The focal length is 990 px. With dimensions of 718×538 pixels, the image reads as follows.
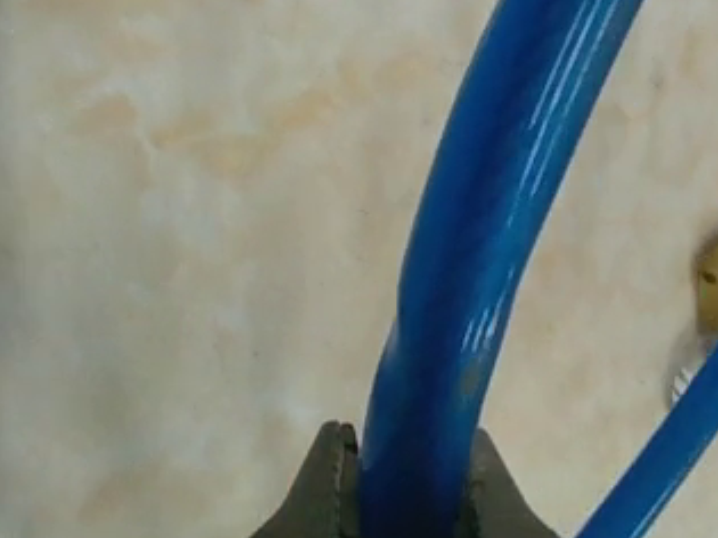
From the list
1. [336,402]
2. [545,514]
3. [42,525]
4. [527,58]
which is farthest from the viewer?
[545,514]

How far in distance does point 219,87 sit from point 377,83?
0.05 meters

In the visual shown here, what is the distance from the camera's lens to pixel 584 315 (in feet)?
1.05

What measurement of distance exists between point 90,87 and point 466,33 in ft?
0.36

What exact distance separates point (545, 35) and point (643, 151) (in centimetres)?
26.7

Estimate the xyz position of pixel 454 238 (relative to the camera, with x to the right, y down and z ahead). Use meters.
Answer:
(0.009, -0.003, 0.089)

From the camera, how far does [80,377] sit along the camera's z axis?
0.591 ft

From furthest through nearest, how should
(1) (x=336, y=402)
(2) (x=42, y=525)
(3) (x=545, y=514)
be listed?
(3) (x=545, y=514) → (1) (x=336, y=402) → (2) (x=42, y=525)

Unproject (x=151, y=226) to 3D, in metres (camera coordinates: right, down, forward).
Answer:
(-0.038, -0.008, 0.188)

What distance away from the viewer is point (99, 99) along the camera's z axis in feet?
0.58

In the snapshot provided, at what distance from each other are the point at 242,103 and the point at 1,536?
3.66 inches

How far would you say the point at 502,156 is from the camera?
0.09 meters

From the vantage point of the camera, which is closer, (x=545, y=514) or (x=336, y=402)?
(x=336, y=402)

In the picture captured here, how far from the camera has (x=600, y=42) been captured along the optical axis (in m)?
0.08

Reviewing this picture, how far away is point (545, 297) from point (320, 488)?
0.19 m

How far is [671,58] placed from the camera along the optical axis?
34.2 cm

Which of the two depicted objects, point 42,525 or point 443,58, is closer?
point 42,525

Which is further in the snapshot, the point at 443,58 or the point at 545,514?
the point at 545,514

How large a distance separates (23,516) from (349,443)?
7.0cm

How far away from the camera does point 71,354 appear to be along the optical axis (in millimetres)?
178

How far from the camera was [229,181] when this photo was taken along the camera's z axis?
0.20 m

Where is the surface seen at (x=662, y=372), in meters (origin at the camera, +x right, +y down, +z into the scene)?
(0.117, 0.040, 0.373)

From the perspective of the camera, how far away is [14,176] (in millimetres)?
166
